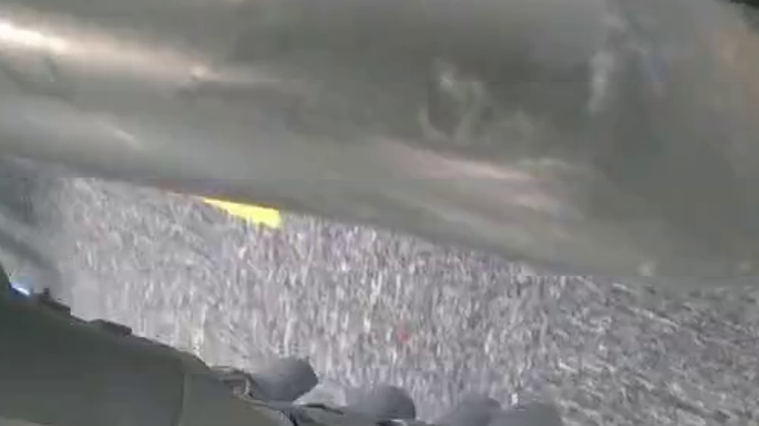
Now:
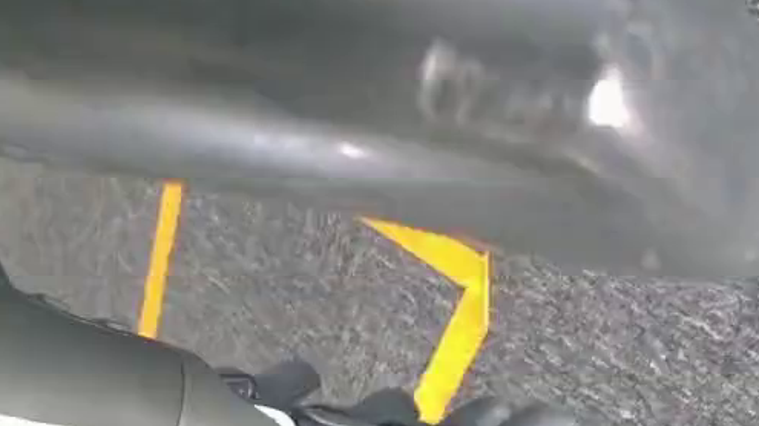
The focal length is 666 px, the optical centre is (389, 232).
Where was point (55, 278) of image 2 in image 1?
[21, 259]
